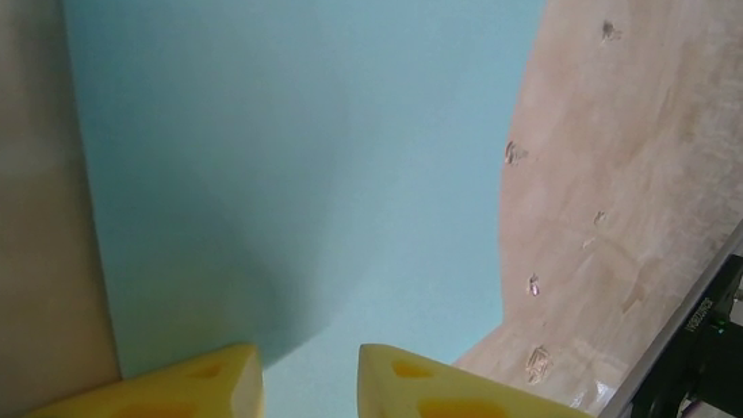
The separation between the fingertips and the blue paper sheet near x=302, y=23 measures 5.8 cm.
